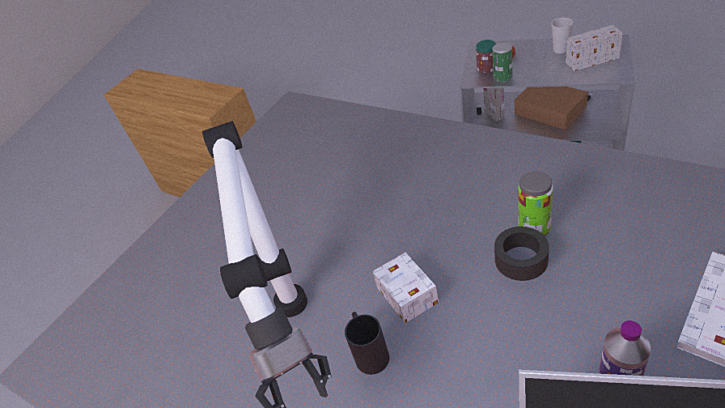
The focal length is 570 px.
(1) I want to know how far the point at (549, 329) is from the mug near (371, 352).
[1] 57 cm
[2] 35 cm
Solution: 2
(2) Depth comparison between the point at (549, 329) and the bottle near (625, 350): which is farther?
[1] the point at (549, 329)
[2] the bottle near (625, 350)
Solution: 1
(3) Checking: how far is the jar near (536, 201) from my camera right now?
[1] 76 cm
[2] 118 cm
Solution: 2
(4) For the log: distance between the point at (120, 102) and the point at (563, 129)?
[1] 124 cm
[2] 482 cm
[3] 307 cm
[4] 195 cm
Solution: 4
